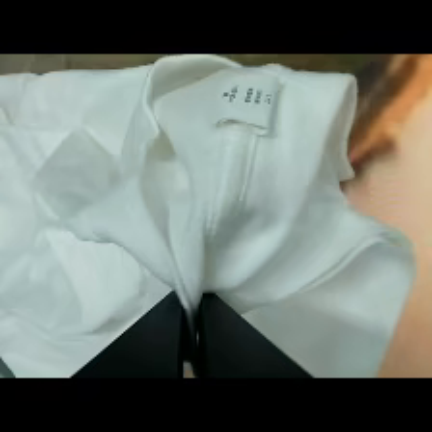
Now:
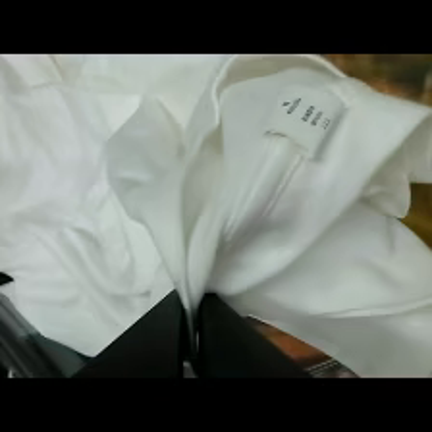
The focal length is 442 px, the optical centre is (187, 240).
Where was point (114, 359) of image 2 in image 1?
on the gripper
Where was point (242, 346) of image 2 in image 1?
on the gripper
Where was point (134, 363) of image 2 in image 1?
on the gripper
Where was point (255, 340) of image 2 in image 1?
on the gripper
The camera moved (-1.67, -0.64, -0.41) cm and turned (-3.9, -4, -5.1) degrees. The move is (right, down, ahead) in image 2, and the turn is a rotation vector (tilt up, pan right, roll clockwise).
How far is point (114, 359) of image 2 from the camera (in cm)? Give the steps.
Match in image 1: it moves with the camera, so can't triangulate
Estimated depth: about 13.1 cm
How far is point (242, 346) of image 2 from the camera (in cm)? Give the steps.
Match in image 1: it moves with the camera, so can't triangulate
Estimated depth: about 13.9 cm
